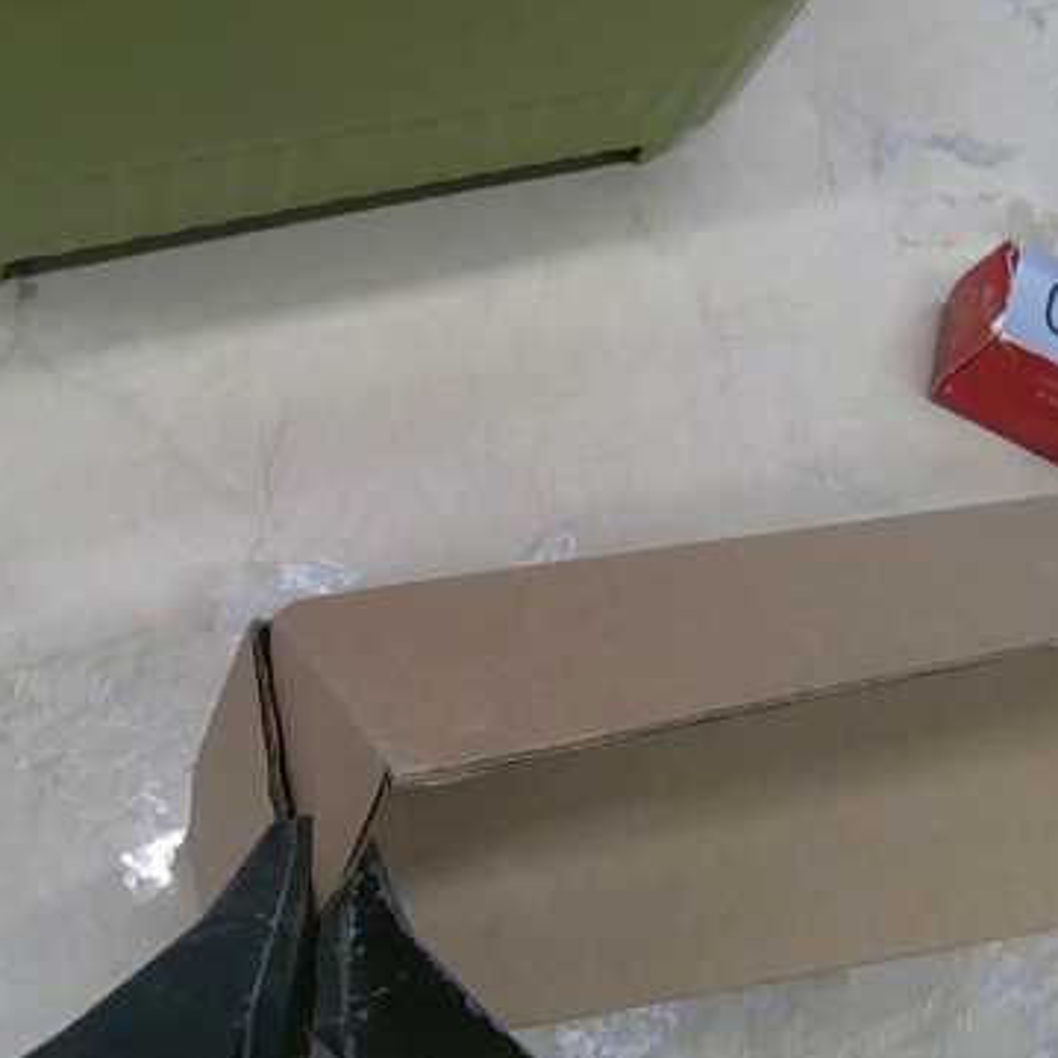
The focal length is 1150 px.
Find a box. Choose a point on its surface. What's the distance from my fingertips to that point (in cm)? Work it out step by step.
Where the fingertips would meet: at (322, 854), depth ~ 14.8 cm
Box: at (750, 759), depth ~ 18.0 cm
Forward = object depth - fingertip depth = 18.0 - 14.8 = 3.2 cm
Right of the fingertips ~ 6.5 cm
Down from the fingertips ~ -0.9 cm
Distance = sqrt(forward**2 + right**2 + down**2) = sqrt(3.2**2 + 6.5**2 + (-0.9)**2) = 7.3 cm
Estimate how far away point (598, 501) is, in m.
0.385
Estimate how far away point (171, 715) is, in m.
0.336
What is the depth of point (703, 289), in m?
0.418
